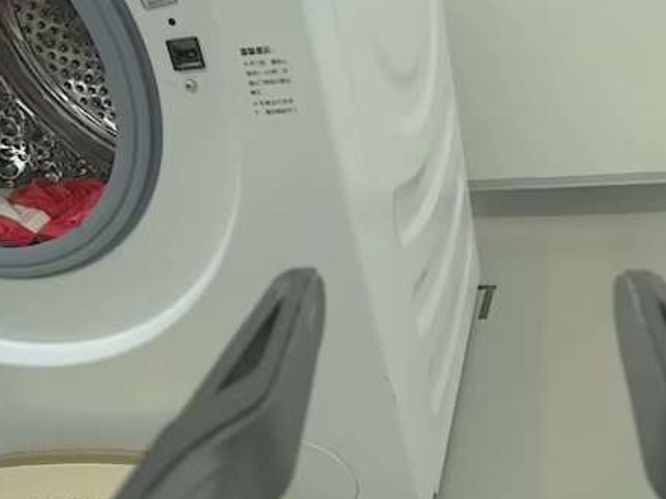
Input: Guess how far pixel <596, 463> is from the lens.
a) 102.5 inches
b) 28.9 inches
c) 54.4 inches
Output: b
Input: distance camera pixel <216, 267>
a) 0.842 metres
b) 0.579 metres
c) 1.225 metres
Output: b
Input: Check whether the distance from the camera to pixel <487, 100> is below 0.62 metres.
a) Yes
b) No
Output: b
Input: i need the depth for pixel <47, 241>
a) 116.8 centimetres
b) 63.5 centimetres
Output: b
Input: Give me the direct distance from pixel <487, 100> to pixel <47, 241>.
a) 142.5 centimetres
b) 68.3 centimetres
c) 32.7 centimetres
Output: b
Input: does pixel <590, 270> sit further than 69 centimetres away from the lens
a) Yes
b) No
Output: a
